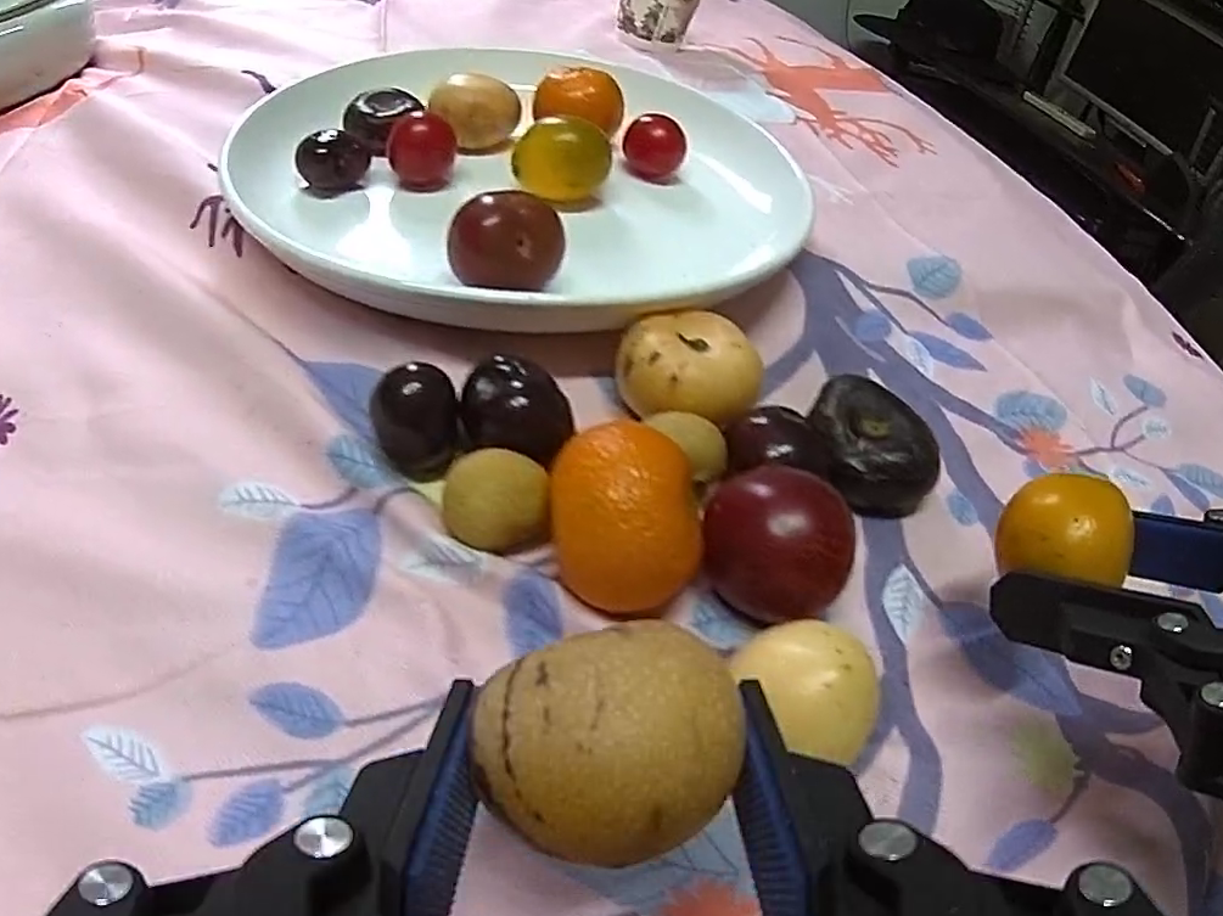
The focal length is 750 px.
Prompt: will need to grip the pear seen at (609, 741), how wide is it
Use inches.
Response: 1.5

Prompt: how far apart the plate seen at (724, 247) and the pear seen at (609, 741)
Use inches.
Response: 10.3

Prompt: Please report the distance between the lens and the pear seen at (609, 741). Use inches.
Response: 3.7

